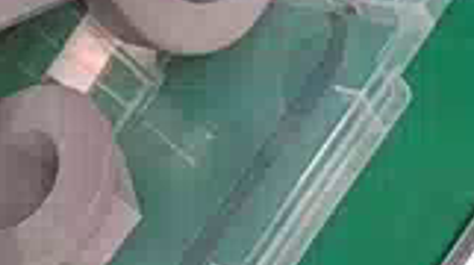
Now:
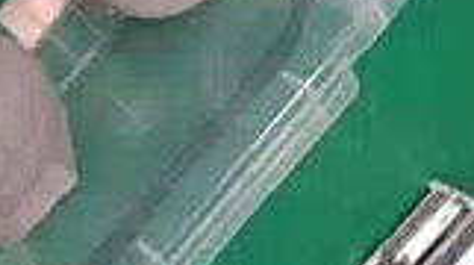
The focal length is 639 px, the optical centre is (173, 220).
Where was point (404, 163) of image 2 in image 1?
[453, 178]
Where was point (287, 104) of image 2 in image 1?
[342, 117]
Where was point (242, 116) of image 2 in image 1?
[300, 133]
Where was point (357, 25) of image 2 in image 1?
[403, 31]
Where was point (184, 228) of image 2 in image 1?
[256, 248]
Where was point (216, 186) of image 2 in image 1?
[284, 203]
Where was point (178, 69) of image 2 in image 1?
[227, 100]
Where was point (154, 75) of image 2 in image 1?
[204, 109]
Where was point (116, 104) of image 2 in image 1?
[170, 141]
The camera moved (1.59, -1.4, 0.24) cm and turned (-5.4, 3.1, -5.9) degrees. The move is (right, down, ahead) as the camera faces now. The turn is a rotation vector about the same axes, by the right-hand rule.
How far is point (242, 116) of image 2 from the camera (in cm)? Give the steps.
Match in image 1: (300, 133)
Lens distortion: small
Without the rotation = (300, 133) rotated by (5.4, -3.1, 5.9) degrees = (278, 84)
Disparity in x = 278 - 242 = 36 px
Pixels from centre = 278 - 173 = 105 px
Depth = (focal length × move right - pixels from centre × move ahead) / disparity = (639 × 1.59 - 105 × 0.24) / 36 = (1016.01 - 25.2) / 36 = 990.81 / 36 = 27.5 cm
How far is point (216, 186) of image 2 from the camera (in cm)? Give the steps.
Match in image 1: (284, 203)
Lens distortion: small
Without the rotation = (284, 203) rotated by (5.4, -3.1, 5.9) degrees = (254, 153)
Disparity in x = 254 - 216 = 38 px
Pixels from centre = 254 - 173 = 81 px
Depth = (focal length × move right - pixels from centre × move ahead) / disparity = (639 × 1.59 - 81 × 0.24) / 38 = (1016.01 - 19.44) / 38 = 996.57 / 38 = 26.2 cm
